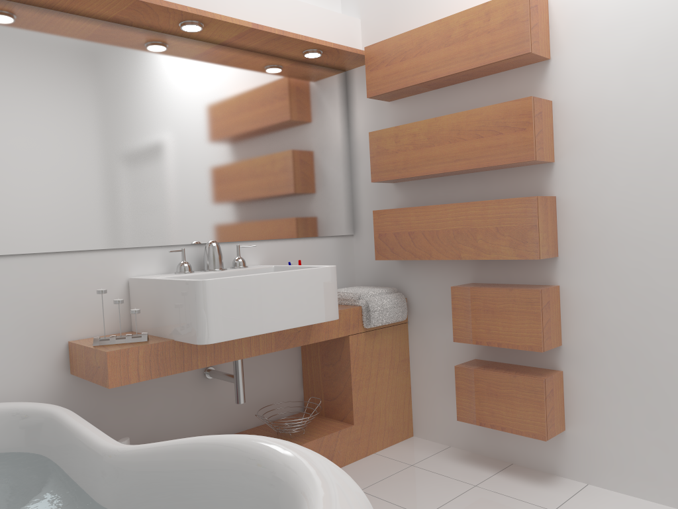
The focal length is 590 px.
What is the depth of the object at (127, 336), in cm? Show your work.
Edge pixels: (104, 289), (104, 345)
Physical size ≈ 20.1 cm
Apparent size = 345 - 289 = 56 px
Depth = focal length * physical size / apparent size = 590 * 20.1 / 56 = 211.8 cm
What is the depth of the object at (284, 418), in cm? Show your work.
Edge pixels: (256, 416), (320, 406)
Physical size ≈ 29.2 cm
Apparent size = sqrt((320 - 256)^2 + (416 - 406)^2) = 65 px
Depth = focal length * physical size / apparent size = 590 * 29.2 / 65 = 265.0 cm
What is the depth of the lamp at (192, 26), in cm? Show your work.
Edge pixels: (179, 26), (203, 26)
Physical size ≈ 9.8 cm
Apparent size = 203 - 179 = 24 px
Depth = focal length * physical size / apparent size = 590 * 9.8 / 24 = 240.9 cm
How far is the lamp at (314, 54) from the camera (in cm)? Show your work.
Edge pixels: (303, 53), (322, 53)
Physical size ≈ 9.2 cm
Apparent size = 322 - 303 = 19 px
Depth = focal length * physical size / apparent size = 590 * 9.2 / 19 = 285.7 cm
